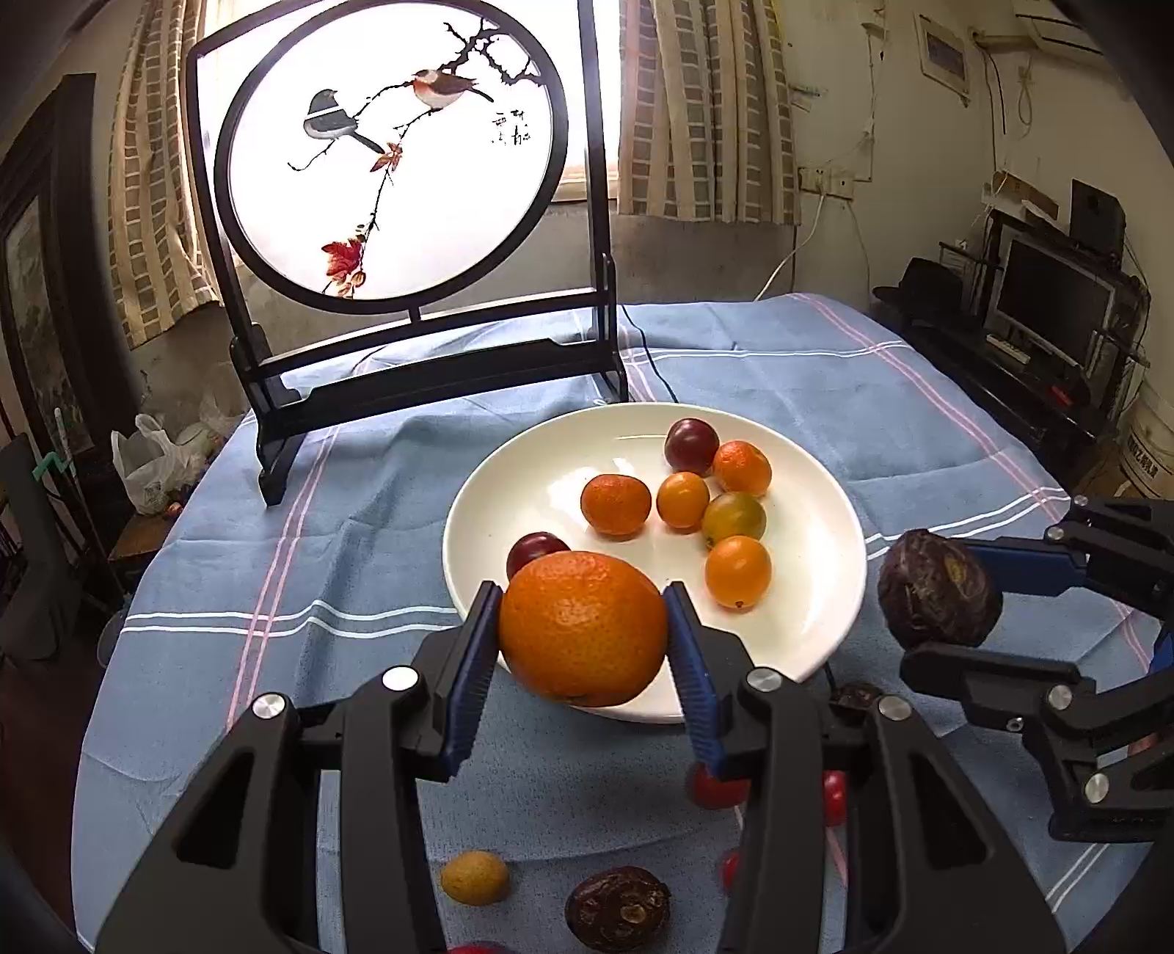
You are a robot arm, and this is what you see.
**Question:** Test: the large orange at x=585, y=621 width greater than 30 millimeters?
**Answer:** Yes

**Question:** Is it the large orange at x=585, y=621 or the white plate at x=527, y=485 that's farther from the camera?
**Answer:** The white plate

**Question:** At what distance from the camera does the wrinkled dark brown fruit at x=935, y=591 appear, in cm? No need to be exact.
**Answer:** 9 centimeters

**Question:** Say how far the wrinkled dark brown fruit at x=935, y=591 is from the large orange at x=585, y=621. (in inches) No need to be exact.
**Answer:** 4 inches

